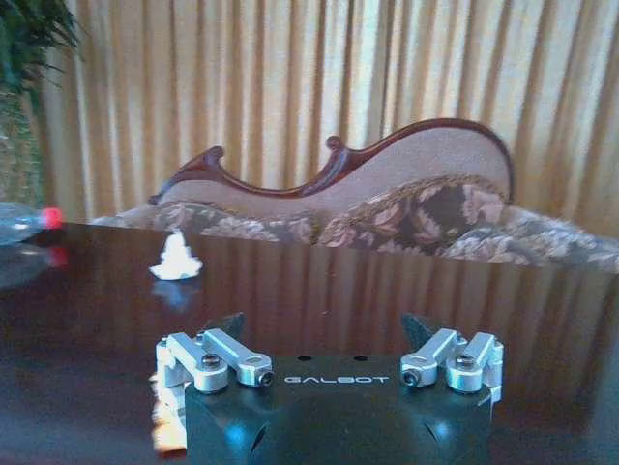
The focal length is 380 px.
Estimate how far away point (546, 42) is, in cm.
198.8
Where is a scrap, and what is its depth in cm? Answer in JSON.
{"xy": [167, 430], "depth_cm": 23.9}
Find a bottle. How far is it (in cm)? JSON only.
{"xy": [24, 221], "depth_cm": 54.6}
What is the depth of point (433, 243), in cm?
144.0
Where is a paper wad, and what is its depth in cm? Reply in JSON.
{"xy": [177, 259], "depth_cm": 44.8}
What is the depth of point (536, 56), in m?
2.006
